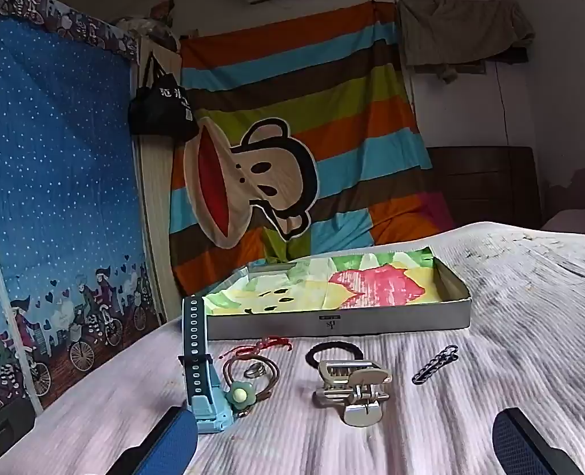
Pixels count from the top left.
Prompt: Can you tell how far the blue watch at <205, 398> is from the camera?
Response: It's 23.5 centimetres away.

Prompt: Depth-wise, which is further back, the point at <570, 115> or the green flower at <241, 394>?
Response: That would be the point at <570, 115>.

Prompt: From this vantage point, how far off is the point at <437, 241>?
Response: The depth is 67.2 centimetres.

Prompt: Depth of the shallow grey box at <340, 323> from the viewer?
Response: The depth is 37.2 centimetres.

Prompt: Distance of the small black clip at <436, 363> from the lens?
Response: It's 28.2 centimetres away.

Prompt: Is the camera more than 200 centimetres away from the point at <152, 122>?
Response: no

